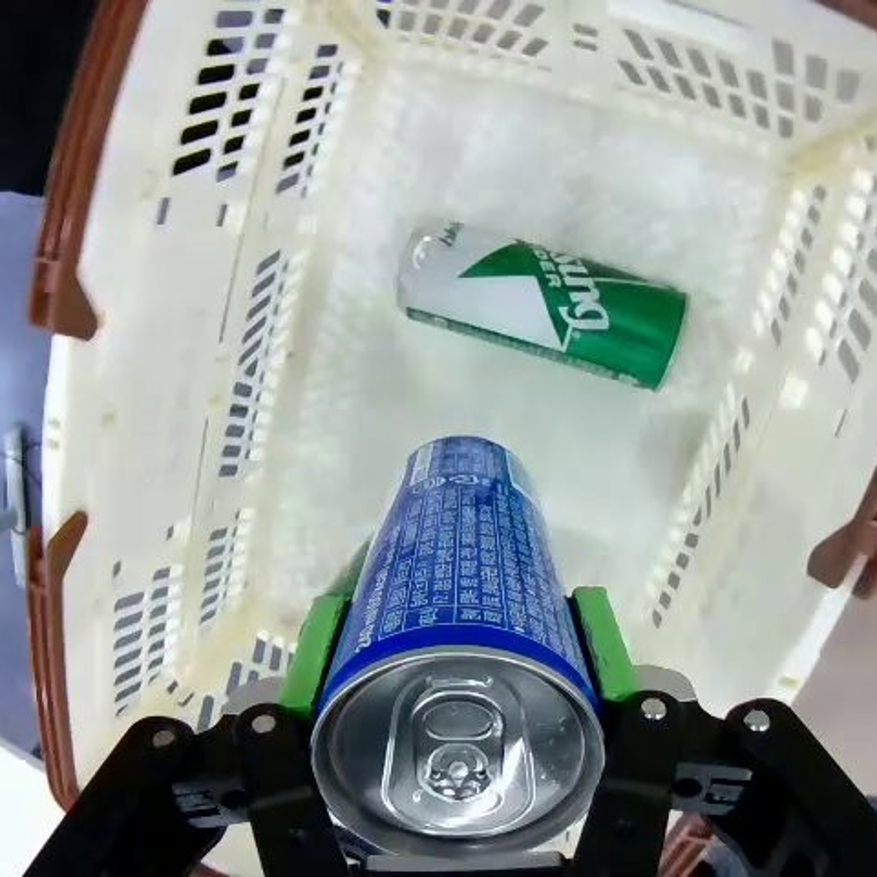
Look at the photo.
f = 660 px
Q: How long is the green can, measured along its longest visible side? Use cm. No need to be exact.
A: Based on the photo, the length of the green can is estimated at 13 cm.
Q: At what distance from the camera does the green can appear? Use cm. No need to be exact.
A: From the viewpoint of this photo, the green can is 29 cm away.
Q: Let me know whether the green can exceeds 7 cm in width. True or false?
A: False
